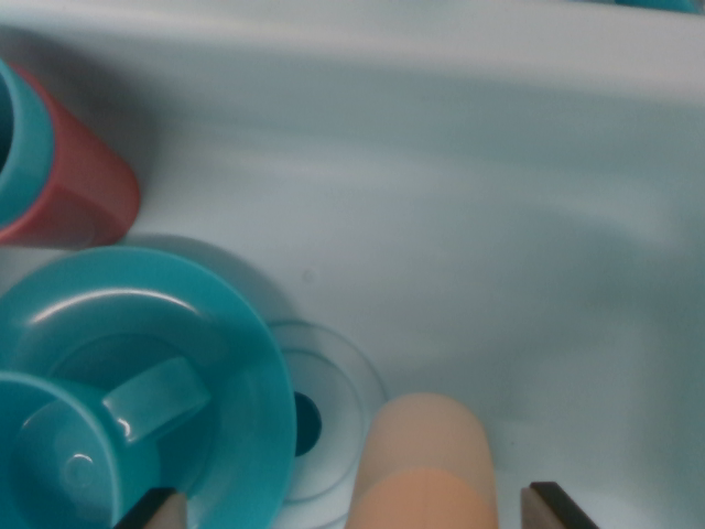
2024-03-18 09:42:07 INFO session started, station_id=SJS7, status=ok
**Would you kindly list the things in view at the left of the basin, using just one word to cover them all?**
Dishes

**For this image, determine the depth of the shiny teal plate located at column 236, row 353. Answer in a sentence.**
The depth of the shiny teal plate located at column 236, row 353 is 186 millimetres.

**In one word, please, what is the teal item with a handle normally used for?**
Drinking

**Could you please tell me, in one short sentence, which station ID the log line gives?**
The station ID is SJS7.

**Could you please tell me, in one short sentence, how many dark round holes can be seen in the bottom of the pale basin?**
There is one dark round hole.

